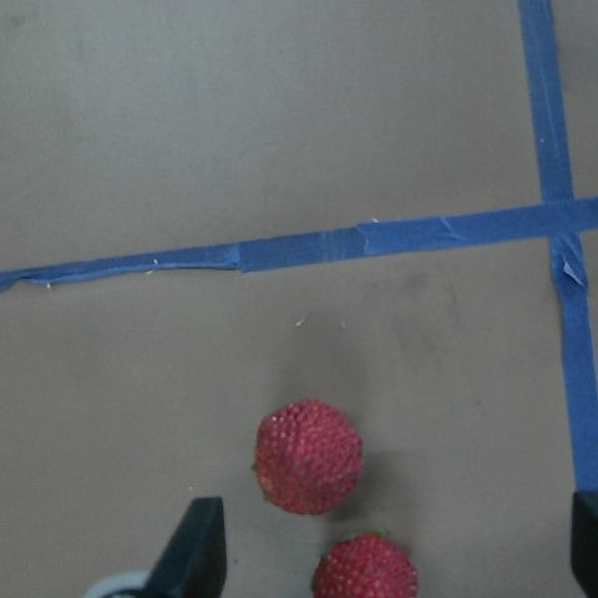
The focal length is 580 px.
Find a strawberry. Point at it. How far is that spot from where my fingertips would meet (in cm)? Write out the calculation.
Where the fingertips would meet: at (394, 509), depth ~ 16.0 cm
Strawberry: at (308, 449), depth ~ 15.4 cm
Ahead = object depth - fingertip depth = 15.4 - 16.0 = -0.6 cm
Right of the fingertips ~ -2.3 cm
Down from the fingertips ~ -1.8 cm
Total distance = sqrt(ahead**2 + right**2 + down**2) = sqrt((-0.6)**2 + (-2.3)**2 + (-1.8)**2) = 3.0 cm
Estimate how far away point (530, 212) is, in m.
0.18
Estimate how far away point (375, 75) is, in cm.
17.9
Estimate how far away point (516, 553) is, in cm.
18.8
